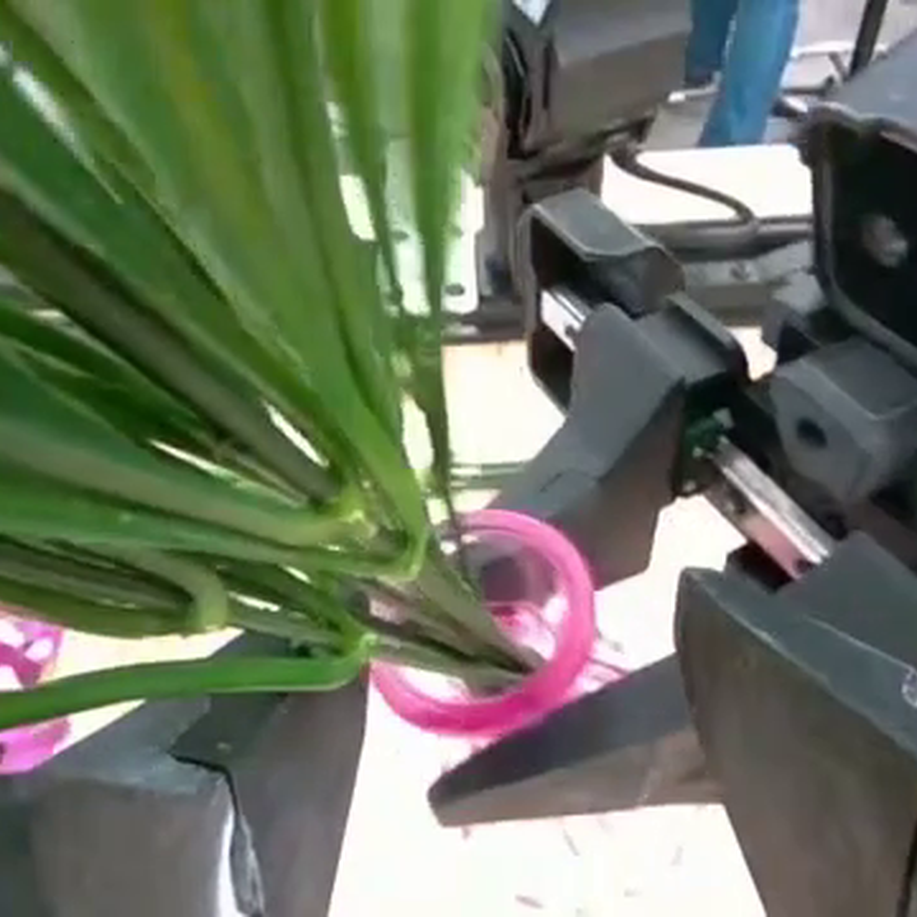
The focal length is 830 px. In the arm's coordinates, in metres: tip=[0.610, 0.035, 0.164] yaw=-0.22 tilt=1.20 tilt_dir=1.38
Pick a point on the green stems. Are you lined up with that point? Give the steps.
Green stems: at (136, 383)
Going straight down, the gripper lands at: (527, 714)
Error right in the picture ≈ -0.031 m
Error up in the picture ≈ -0.016 m, ignoring height (the point only appears above the landing spot because of the viewpoint)
Picture right, in the arm's axes = (cos(yaw), sin(yaw)) = (cos(-0.22), sin(-0.22)) = (0.976, -0.218)
Picture up, in the arm's axes = (-sin(yaw), cos(yaw)) = (0.218, 0.976)
Move = error right × picture right + error up × picture up = -0.031 × (0.976, -0.218) + (-0.016) × (0.218, 0.976) = (-0.034, -0.009) m
New position = tip + move = (0.610, 0.035) + (-0.034, -0.009) = (0.576, 0.026) m
Length of the move = √((-0.034)² + (-0.009)²) = 0.035 m
Lined up (within 0.02 m)? 0.035 ≥ 0.02, so no
